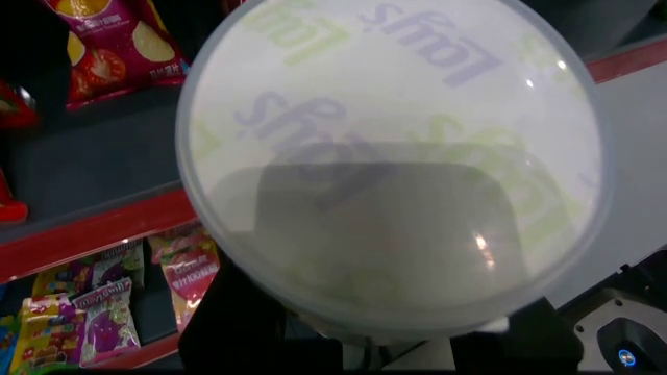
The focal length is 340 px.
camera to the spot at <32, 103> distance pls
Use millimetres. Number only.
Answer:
431
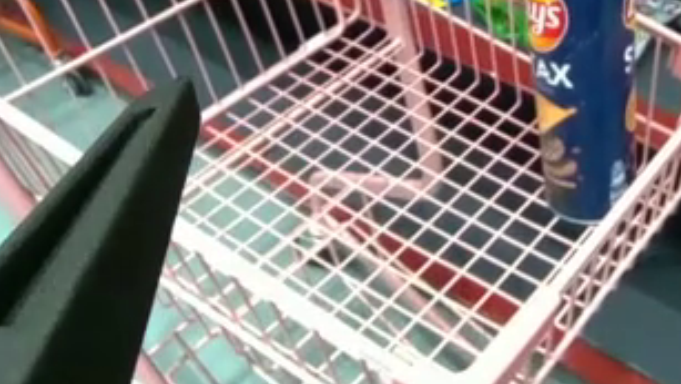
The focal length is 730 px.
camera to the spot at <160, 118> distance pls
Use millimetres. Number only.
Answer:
116
